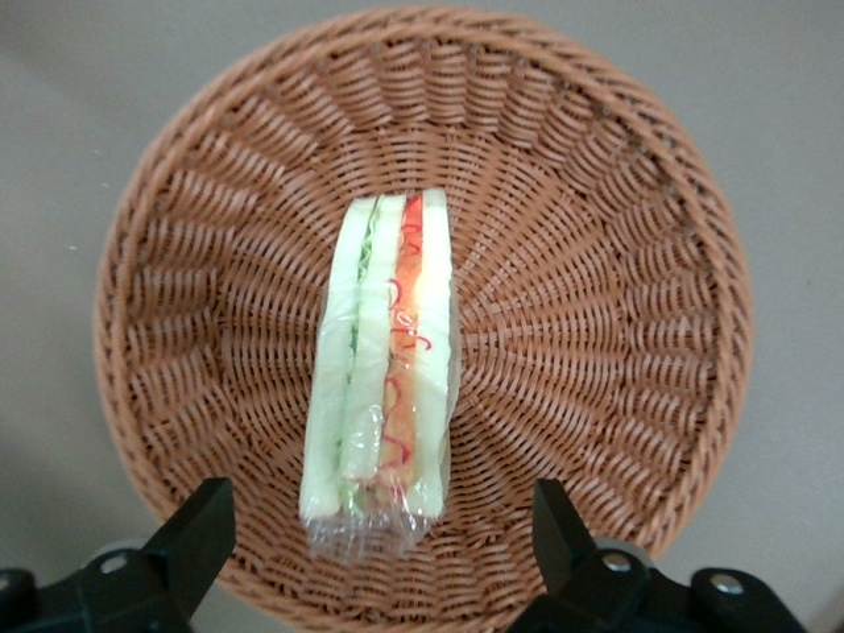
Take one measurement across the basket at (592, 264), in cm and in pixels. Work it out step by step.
Actual span ≈ 29.4 cm
Edges: (95, 319), (752, 319)
Span in the image = 752 - 95 = 657 px
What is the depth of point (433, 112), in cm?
25.2
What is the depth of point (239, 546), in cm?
25.1
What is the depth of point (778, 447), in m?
0.296
